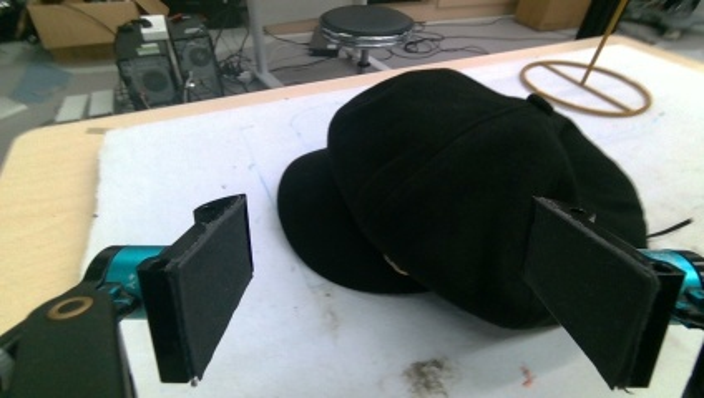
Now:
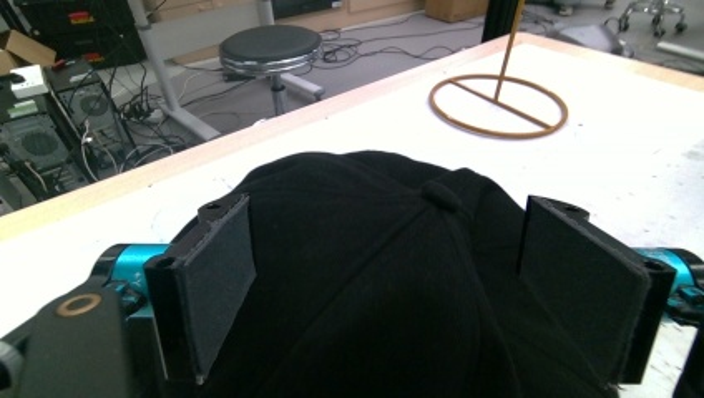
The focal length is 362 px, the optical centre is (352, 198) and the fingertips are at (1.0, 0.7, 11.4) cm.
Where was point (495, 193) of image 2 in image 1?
[574, 132]
